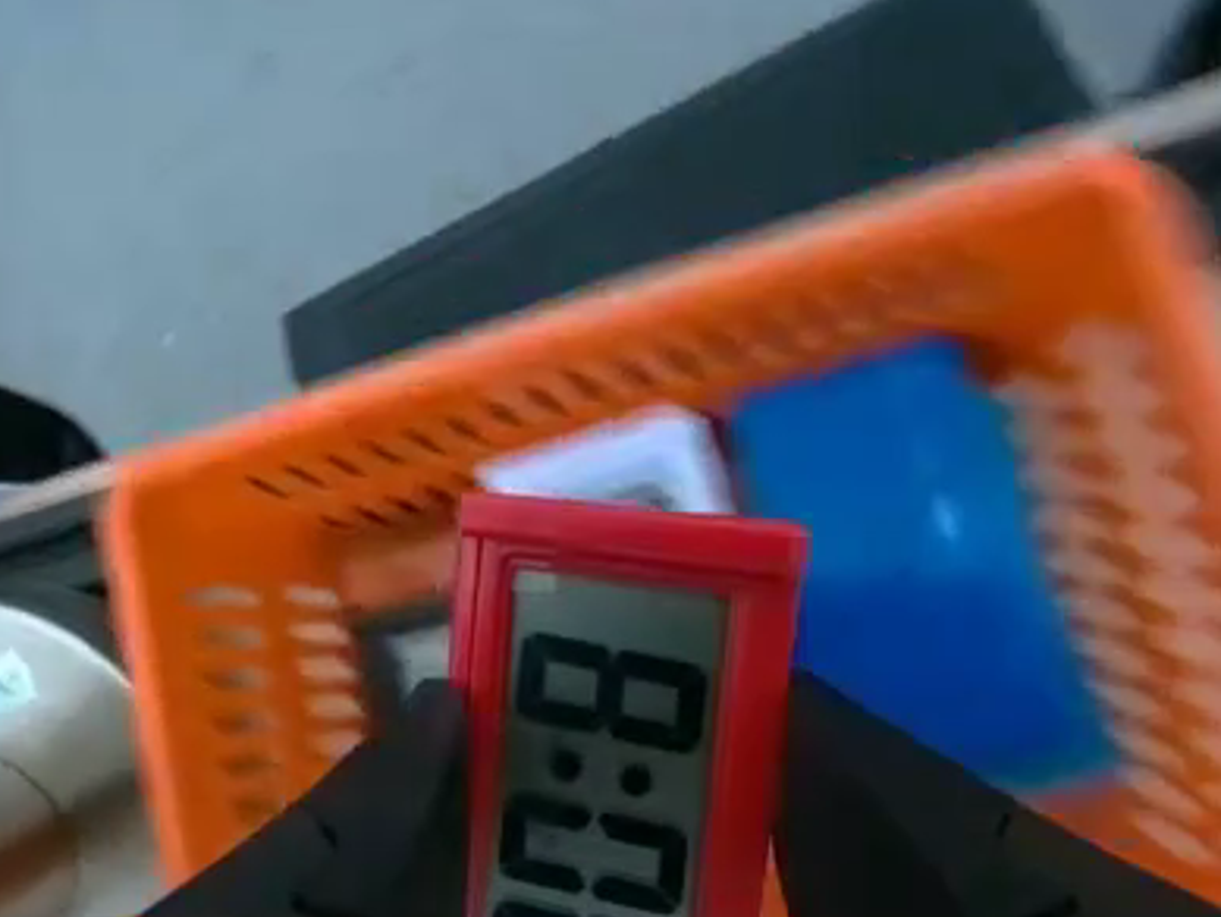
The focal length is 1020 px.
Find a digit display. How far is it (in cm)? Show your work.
Position in the image: (619, 645)
Endpoints: (500, 793), (703, 814)
Size in pixels = sqrt((703 - 500)**2 + (814 - 793)**2) = 204 px
Actual size ~ 1.9 cm
Depth = focal length * actual size / size in pixels = 1020 * 1.9 / 204 = 9.5 cm
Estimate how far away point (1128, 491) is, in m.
0.132
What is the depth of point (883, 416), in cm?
14.5
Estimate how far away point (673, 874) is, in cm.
9.5
